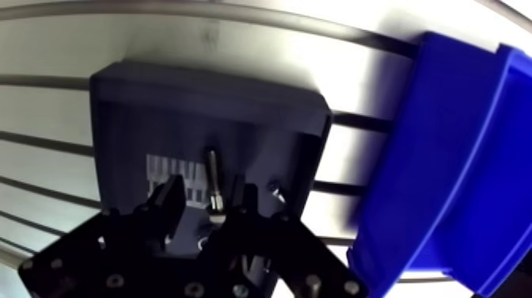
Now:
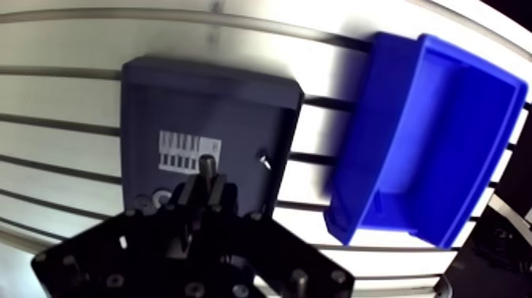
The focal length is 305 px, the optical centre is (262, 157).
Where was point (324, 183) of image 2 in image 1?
[349, 216]
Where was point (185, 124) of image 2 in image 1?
[176, 147]
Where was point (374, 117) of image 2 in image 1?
[422, 148]
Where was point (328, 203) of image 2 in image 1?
[353, 238]
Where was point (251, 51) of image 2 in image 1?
[260, 53]
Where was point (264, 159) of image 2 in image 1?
[277, 192]
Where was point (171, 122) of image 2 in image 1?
[159, 145]
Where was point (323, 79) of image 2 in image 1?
[353, 90]
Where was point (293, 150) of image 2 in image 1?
[314, 180]
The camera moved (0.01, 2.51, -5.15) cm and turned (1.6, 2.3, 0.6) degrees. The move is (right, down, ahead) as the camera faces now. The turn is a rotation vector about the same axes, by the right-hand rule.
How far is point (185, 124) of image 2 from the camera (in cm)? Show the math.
Same point in image 1: (176, 147)
Lens distortion: small
Without the rotation = (176, 147) rotated by (-1.6, -2.3, -0.6) degrees = (163, 156)
Shift in y = 156 - 124 = 32 px
Pixels from centre = 156 - 157 = -1 px
Depth = (focal length * move down - pixels from centre * move ahead) / shift = (305 * 2.51 - (-1) * (-5.15)) / 32 = (765.55 - 5.15) / 32 = 760.4 / 32 = 23.8 cm
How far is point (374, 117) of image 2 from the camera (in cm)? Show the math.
Same point in image 1: (422, 148)
Lens distortion: too large to triangulate
Estimated depth ~ 19.4 cm
